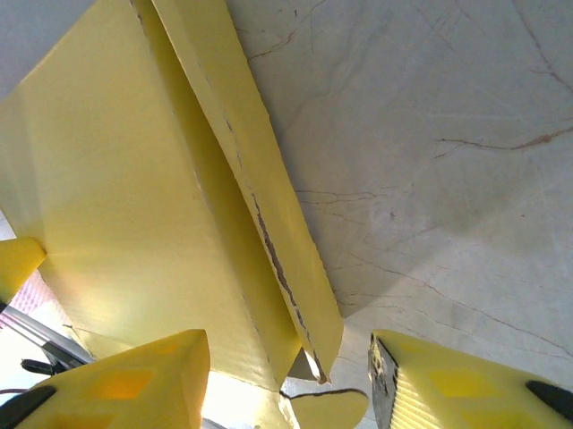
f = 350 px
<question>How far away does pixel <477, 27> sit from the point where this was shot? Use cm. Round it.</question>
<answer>8cm</answer>
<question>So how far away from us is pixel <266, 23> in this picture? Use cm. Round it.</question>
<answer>11cm</answer>
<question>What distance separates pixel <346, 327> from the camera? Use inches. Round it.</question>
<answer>6in</answer>
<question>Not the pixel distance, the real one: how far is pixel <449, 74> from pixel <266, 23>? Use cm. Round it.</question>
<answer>6cm</answer>
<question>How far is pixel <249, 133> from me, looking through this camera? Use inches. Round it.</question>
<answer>4in</answer>
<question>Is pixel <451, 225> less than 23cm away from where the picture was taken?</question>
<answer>yes</answer>
